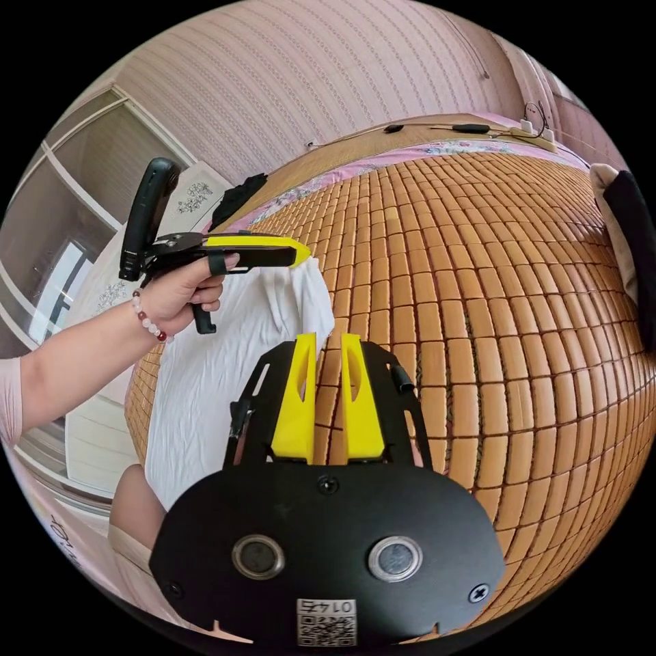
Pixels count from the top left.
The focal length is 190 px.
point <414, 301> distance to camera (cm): 17.3
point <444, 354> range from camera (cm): 13.8
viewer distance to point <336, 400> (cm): 16.6
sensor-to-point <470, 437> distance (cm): 10.1
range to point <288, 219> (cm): 42.2
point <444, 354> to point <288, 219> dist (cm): 45.8
